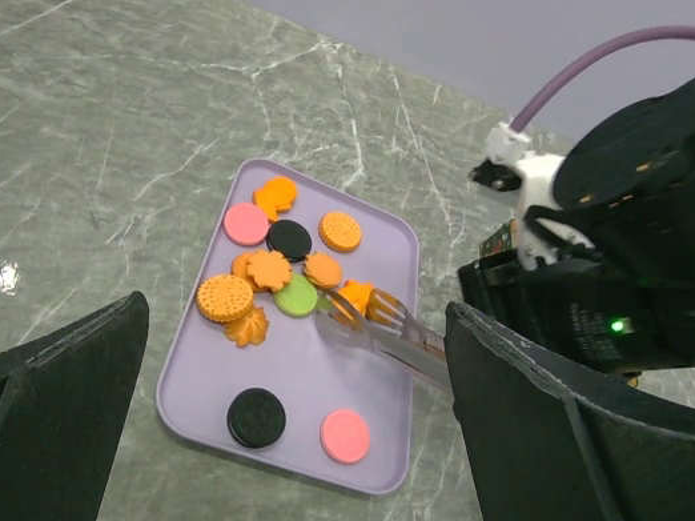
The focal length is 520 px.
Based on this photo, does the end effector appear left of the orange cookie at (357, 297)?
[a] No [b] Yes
b
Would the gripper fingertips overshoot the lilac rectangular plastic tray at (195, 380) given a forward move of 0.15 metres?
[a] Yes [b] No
a
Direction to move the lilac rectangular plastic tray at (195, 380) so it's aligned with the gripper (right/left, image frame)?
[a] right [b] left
a
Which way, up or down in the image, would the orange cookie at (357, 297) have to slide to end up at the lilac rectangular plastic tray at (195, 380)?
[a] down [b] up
a
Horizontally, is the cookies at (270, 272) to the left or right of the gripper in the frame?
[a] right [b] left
b
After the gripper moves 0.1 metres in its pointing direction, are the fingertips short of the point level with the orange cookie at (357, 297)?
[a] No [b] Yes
b
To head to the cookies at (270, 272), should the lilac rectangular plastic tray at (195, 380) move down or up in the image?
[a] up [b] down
a
